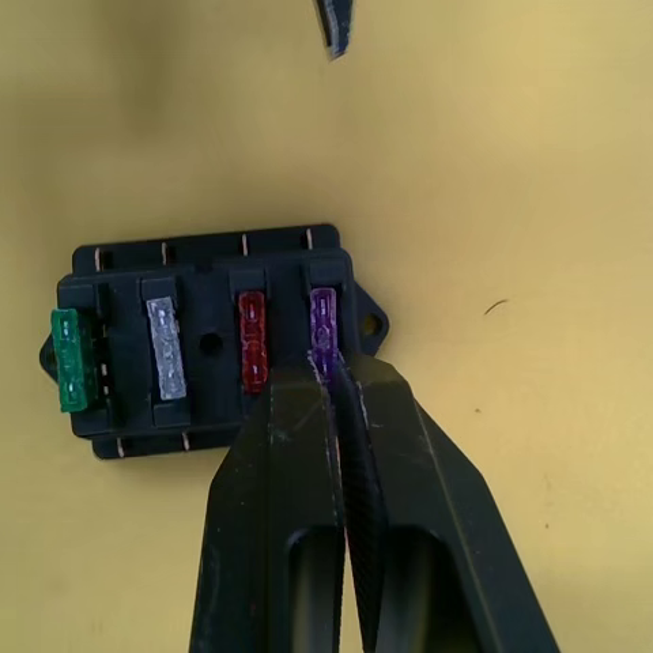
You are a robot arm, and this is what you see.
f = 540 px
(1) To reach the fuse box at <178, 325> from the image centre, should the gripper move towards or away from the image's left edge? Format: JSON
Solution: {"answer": "towards"}
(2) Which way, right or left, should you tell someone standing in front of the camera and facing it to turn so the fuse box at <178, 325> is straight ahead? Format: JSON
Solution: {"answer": "right"}
